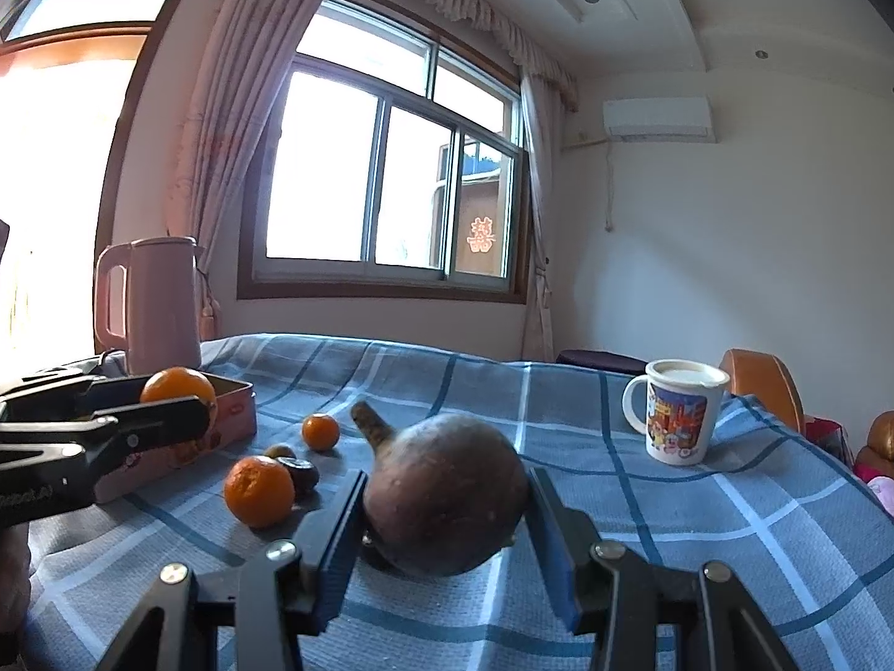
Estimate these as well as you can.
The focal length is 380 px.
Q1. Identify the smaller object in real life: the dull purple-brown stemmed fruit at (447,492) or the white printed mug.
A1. dull purple-brown stemmed fruit

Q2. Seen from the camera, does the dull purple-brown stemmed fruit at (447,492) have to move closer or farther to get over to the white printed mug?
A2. farther

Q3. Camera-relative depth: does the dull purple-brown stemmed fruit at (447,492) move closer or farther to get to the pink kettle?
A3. farther

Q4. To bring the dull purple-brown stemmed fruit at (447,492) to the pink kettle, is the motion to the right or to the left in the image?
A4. left

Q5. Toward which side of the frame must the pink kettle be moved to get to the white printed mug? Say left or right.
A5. right

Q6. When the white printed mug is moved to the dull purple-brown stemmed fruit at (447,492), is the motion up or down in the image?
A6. down

